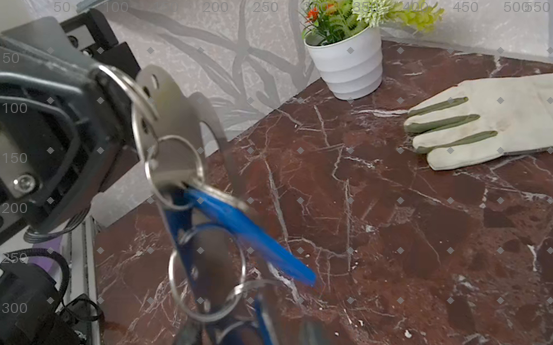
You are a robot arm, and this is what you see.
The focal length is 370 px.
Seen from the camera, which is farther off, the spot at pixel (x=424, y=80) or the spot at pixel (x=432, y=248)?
spot at pixel (x=424, y=80)
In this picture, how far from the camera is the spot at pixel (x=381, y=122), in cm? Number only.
60.1
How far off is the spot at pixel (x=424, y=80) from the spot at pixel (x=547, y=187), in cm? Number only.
27.7
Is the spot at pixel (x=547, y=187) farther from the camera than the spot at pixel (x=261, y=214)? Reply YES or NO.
NO
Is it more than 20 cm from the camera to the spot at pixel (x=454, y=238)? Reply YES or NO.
YES
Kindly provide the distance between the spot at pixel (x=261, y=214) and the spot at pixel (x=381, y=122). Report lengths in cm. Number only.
23.3
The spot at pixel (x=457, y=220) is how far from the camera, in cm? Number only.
42.8
